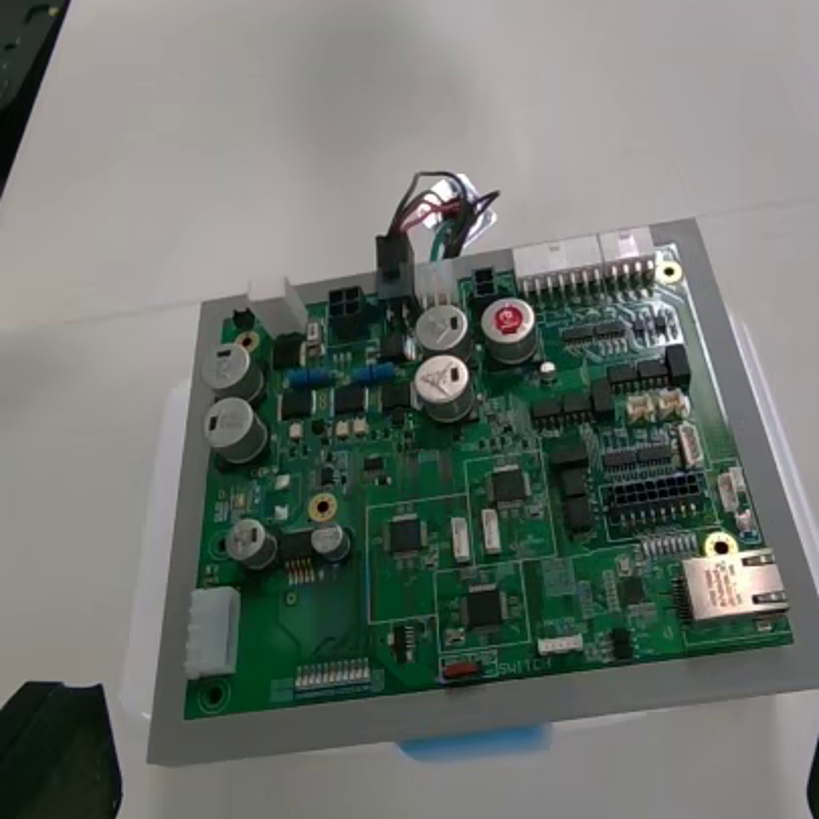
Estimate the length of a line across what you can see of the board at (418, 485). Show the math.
Physical size ≈ 17.2 cm
Opposite edges: (203, 514), (734, 444)
Apparent size = √((734 − 203)² + (514 − 444)²) = 536 px
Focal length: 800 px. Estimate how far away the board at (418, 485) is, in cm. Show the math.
Distance from the camera = focal length × physical size ÷ apparent size = 800 × 17.2 ÷ 536 = 25.7 cm
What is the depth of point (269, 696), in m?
0.227
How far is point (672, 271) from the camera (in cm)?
28.5
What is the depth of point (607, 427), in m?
0.255
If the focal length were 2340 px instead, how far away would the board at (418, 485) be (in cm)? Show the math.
Distance from the camera = focal length × physical size ÷ apparent size = 2340 × 17.2 ÷ 536 = 75.1 cm
